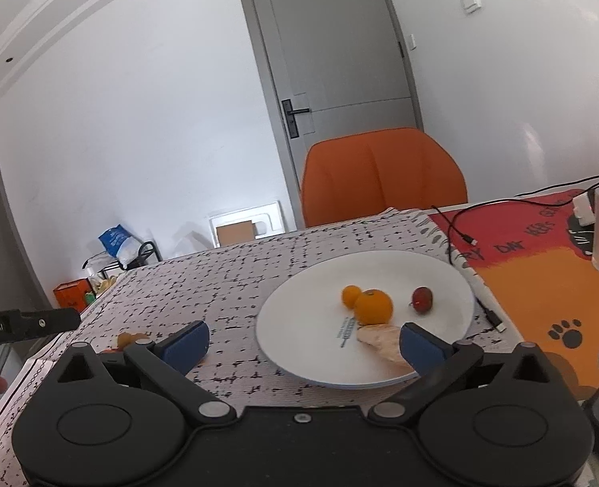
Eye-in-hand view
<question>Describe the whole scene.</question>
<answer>A black gripper faces a table covered with a patterned cloth, where a round plate holds two orange fruits, a dark red fruit and a pale piece of something. A chair stands behind the table, with a closed door and white walls beyond it. Black cables and a colourful mat with a paw print lie on the right.</answer>
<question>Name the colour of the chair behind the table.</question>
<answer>The chair is orange.</answer>
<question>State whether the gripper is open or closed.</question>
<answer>The gripper is open.</answer>
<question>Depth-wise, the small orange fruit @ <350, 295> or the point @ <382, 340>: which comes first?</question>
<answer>The closer one is the point @ <382, 340>.</answer>
